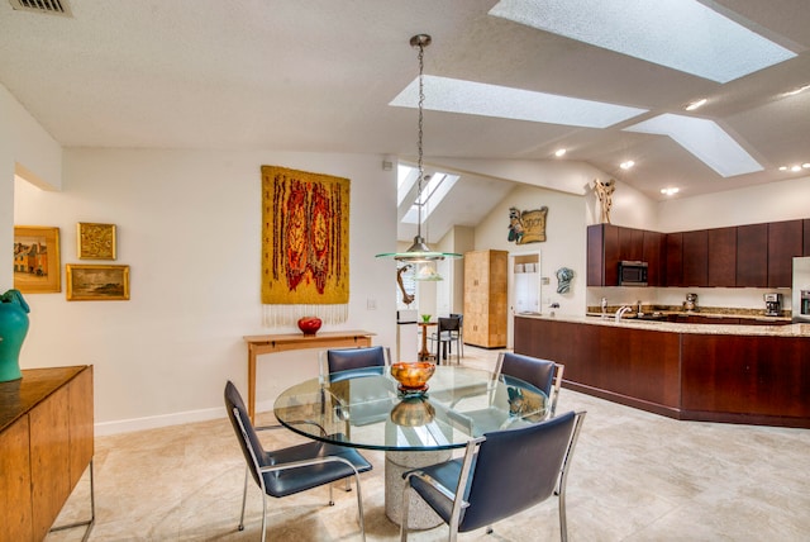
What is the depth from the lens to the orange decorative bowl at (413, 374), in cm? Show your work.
Opposite edges: (391, 372), (434, 372)
Physical size across the view: about 23.6 cm
Size in the image = 434 - 391 = 43 px
Focal length: about 410 px
Distance from the camera = focal length * physical size / size in the image = 410 * 23.6 / 43 = 225.0 cm
